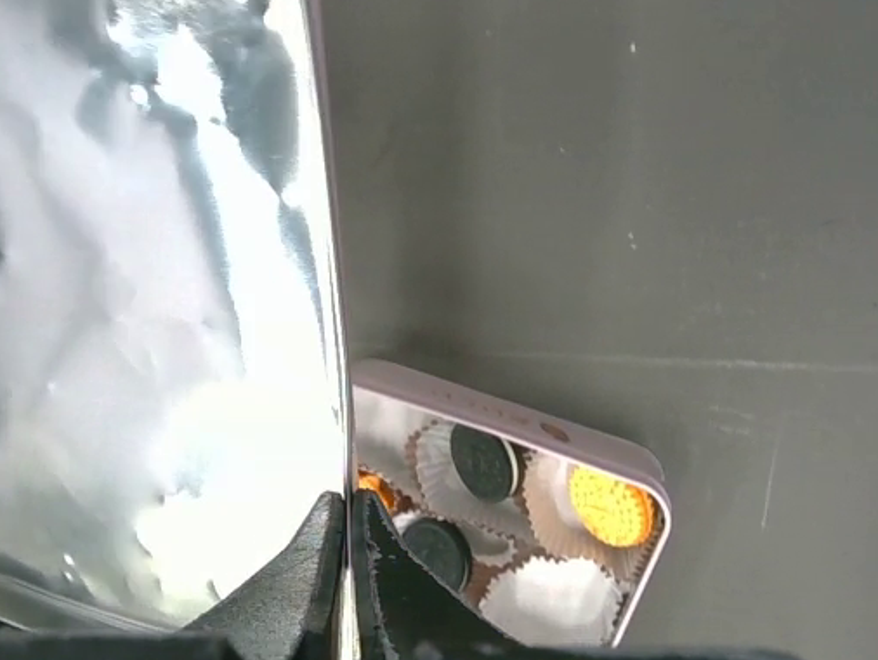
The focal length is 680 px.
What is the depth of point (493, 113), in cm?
33.4
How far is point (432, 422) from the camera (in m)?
0.356
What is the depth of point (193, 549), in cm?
20.1
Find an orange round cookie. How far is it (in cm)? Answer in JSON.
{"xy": [615, 509], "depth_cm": 32.9}
